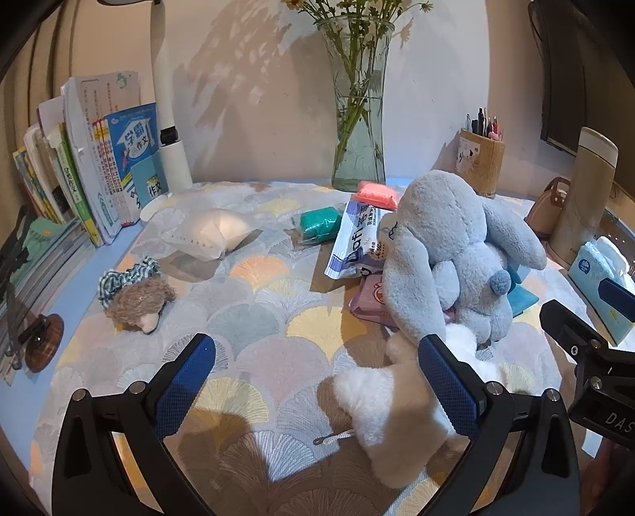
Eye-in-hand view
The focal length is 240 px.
(1) What's the z-distance of the surface at <198, 117> from the camera?
Solution: 0.369 meters
(2) Point to the worktop, then give the depth in m.
Solution: <254, 326>, 0.176 meters
(3) Do you have the white-and-purple wipes pack in sight? (Y/N)
Solution: Y
(4) The surface at <399, 242> — depth?
Solution: 0.150 meters
(5) Where in the image do you see a green packet, and how far from the camera (in m)?
Solution: <320, 224>, 0.242 meters
